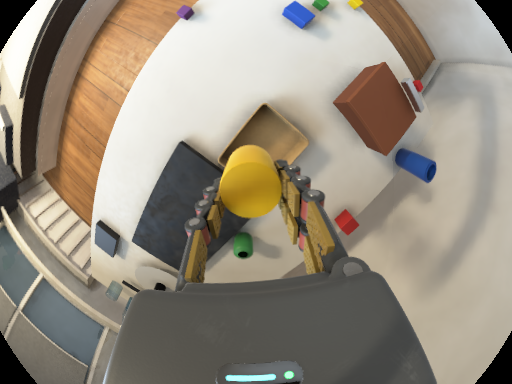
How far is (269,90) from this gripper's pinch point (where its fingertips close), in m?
0.28

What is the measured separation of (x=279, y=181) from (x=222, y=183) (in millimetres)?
45

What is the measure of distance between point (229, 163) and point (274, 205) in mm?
53

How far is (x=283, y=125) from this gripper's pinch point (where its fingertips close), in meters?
0.27

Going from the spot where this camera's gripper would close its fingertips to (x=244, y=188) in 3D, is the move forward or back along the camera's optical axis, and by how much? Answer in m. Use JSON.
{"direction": "back", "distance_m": 0.030}

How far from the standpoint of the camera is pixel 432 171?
310 mm

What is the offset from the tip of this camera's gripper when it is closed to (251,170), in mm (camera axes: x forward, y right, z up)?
(-36, 0, 15)

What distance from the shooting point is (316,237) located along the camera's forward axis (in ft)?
0.27

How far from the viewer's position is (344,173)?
0.44 meters

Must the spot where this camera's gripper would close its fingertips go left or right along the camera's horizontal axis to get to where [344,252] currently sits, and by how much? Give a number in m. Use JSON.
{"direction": "right", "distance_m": 0.041}

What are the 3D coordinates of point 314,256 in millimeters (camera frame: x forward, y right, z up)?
(92, 34, -37)

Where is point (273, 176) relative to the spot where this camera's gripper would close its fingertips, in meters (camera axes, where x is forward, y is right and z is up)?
(-0.034, 0.017, 0.011)

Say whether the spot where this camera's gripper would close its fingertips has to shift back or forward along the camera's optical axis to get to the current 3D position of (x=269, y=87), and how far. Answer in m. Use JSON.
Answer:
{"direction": "forward", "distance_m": 0.170}

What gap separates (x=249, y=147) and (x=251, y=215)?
0.228 feet

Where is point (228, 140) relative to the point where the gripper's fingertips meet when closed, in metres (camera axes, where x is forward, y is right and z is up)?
(0.222, -0.060, 0.118)

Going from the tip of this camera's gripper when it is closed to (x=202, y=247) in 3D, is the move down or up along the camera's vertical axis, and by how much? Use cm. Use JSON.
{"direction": "down", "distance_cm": 3.4}

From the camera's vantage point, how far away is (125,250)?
553mm

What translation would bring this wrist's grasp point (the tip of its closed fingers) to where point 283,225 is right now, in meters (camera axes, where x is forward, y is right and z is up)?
(0.336, 0.085, -0.100)

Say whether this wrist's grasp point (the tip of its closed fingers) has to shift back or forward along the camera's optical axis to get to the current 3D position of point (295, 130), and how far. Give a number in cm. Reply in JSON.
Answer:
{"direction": "forward", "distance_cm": 19.1}

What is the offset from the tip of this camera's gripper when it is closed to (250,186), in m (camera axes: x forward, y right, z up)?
(-0.031, 0.000, 0.003)
